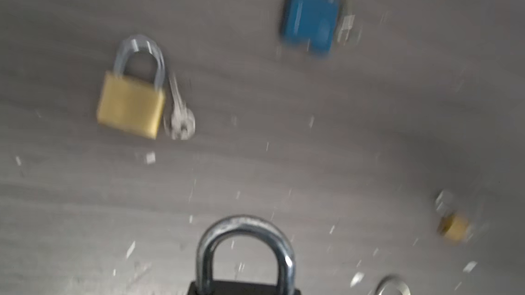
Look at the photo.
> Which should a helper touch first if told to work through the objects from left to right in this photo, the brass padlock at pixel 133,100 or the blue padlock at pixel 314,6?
the brass padlock
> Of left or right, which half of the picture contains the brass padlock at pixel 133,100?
left
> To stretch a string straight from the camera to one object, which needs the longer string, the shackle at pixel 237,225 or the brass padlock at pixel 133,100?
the brass padlock
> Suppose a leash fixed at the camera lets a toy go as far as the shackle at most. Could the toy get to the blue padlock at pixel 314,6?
no
